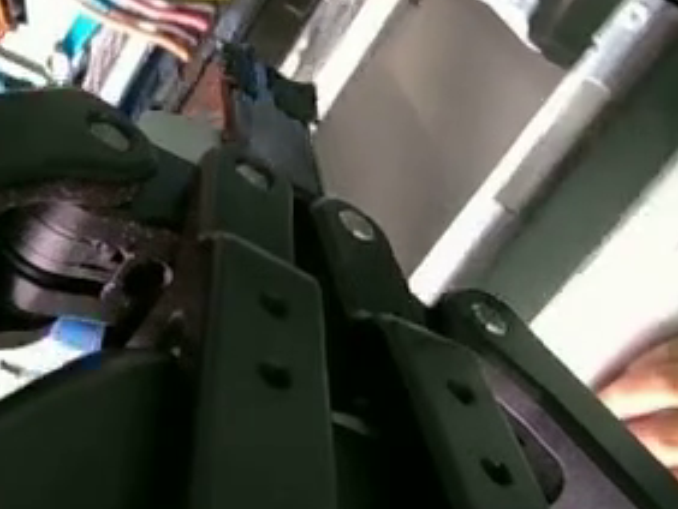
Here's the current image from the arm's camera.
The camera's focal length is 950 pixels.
Operator: From where this photo was taken, how far away is the surface at 128,224? I need it in meters.
Robot: about 0.109 meters
Operator: Of the surface at 73,498 and the surface at 349,462, which sits deeper in the scene?
Robot: the surface at 349,462
Operator: Which is the far one, the surface at 578,13 or the surface at 373,442?
Robot: the surface at 578,13
Operator: Estimate the distance between the camera and the surface at 191,229. I need it in meters.
Robot: about 0.108 meters
Operator: Give me the range from the camera to the surface at 217,164. I need it in meters.
Robot: about 0.120 meters
Operator: How far off is the surface at 217,164 from the surface at 373,442? I need it in meters.
Robot: about 0.042 meters
